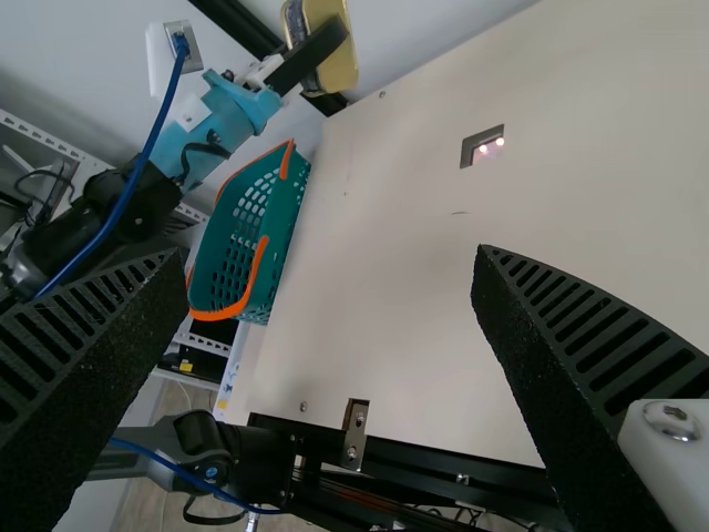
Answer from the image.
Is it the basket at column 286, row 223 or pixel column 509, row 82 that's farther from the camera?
The basket at column 286, row 223.

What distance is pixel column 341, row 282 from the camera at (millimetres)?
671 mm.

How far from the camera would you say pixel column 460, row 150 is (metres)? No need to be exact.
0.60 m.

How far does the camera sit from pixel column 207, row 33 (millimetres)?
822 mm.

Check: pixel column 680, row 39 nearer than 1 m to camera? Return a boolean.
True

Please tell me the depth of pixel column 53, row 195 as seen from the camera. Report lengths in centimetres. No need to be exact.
113 cm.

